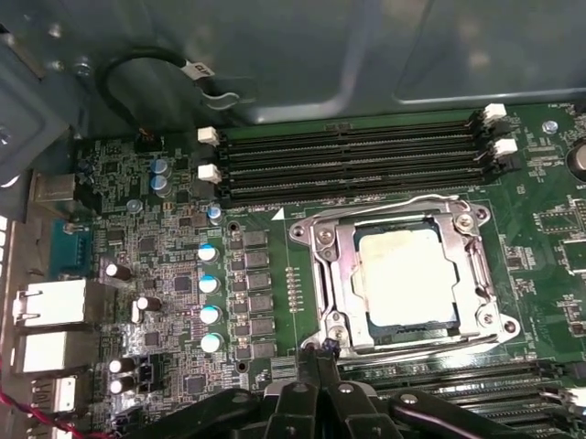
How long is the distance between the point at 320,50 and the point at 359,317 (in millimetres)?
121

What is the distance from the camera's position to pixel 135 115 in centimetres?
18.1

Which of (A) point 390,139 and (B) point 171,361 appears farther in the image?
(A) point 390,139

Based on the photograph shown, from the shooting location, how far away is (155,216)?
185 millimetres

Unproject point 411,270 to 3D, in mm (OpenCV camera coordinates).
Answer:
(56, 22, 171)

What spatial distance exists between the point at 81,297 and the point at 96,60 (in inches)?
3.78

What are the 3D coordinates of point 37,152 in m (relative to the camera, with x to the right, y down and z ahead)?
(-0.099, -0.028, 0.140)

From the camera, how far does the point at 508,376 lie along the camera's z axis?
0.163 meters

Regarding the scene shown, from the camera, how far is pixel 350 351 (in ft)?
0.543

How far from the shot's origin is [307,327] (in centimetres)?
17.0

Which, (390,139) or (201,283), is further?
(390,139)

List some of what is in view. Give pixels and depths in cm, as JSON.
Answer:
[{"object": "cpu", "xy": [403, 275], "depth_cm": 17.0}, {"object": "green motherboard", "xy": [166, 275], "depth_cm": 17.7}]

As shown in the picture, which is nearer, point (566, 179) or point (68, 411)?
point (68, 411)

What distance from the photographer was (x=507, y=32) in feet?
0.509

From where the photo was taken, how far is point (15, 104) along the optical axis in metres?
0.120

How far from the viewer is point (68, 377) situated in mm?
149

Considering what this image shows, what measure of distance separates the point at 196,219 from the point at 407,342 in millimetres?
117

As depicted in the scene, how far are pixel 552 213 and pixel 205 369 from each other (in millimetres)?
192
